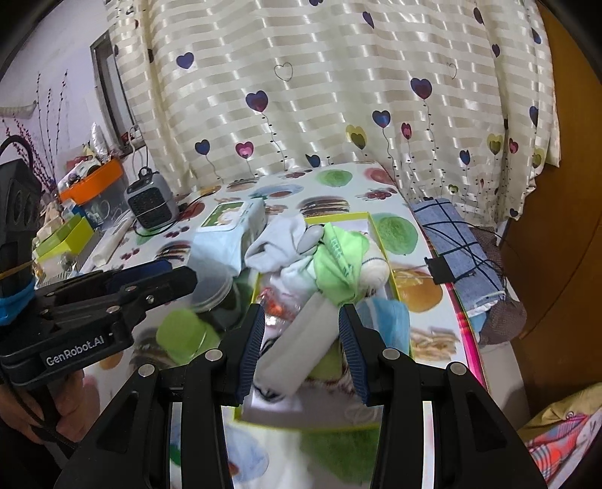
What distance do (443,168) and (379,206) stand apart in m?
0.396

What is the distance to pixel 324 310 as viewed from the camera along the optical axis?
0.647ft

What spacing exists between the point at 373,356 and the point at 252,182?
58.3 cm

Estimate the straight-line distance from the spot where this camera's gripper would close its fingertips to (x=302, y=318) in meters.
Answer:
0.075

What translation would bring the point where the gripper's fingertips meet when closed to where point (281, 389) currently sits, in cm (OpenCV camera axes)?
(-1.4, 6.5, 2.0)

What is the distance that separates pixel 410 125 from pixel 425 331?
56.7cm

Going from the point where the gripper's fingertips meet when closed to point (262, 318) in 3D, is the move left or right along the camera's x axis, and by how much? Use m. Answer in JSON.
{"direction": "left", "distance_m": 0.020}

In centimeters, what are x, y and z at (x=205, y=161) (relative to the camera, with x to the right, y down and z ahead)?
(-27.3, -26.5, 60.3)

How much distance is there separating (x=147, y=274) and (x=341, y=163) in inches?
23.26

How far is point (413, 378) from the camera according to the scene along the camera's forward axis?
0.063 meters

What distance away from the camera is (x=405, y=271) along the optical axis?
0.281 metres

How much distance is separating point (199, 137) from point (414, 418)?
2.312ft

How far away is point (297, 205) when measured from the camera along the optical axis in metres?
0.458

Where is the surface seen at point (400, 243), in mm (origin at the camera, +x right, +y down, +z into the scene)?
(149, -13, 321)

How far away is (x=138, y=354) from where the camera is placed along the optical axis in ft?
0.791

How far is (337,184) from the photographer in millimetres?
496

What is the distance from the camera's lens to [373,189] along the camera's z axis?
0.449 meters

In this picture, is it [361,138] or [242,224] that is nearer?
[242,224]

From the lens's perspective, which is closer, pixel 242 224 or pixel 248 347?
pixel 248 347

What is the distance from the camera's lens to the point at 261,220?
38.4 cm

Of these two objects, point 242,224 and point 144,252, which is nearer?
point 242,224

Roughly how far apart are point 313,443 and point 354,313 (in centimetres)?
14.2

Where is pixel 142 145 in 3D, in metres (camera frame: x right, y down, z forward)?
(-0.562, -0.384, 0.620)

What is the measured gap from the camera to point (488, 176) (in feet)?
1.820

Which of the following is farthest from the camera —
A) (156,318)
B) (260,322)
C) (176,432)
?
(156,318)

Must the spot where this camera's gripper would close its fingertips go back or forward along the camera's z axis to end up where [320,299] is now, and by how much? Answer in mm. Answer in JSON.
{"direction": "forward", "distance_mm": 80}

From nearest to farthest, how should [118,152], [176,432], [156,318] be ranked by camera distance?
[176,432] → [156,318] → [118,152]
